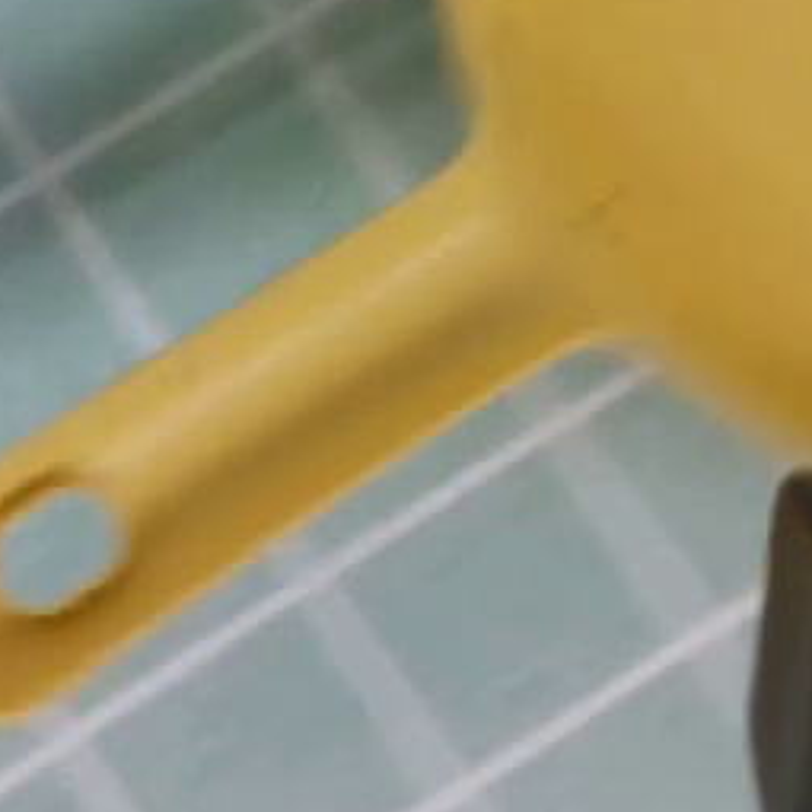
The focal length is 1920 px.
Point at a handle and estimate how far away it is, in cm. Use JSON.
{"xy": [418, 313], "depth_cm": 26.4}
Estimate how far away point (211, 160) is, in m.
0.34
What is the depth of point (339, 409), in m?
0.27
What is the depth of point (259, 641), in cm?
33.4
